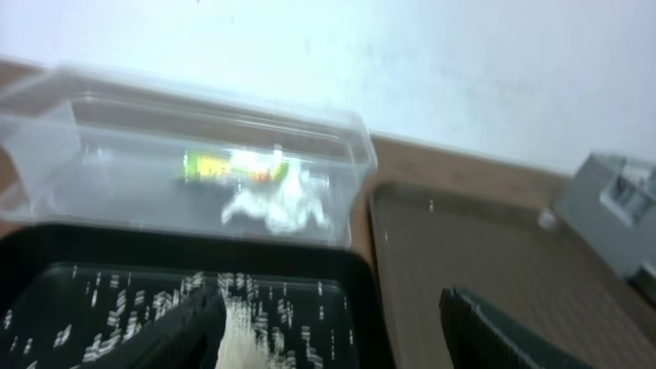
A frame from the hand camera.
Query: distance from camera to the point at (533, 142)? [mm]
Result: Roughly 630 mm from the viewpoint.
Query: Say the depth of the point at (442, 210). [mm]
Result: Approximately 454 mm.
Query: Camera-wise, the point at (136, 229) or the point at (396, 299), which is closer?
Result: Should be the point at (136, 229).
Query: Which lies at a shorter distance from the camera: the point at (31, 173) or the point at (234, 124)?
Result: The point at (31, 173) is nearer the lens.
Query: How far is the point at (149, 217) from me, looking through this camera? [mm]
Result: Estimated at 309 mm.
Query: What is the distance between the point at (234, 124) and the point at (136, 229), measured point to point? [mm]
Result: 168 mm or so.
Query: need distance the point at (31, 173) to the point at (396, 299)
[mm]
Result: Just about 334 mm.
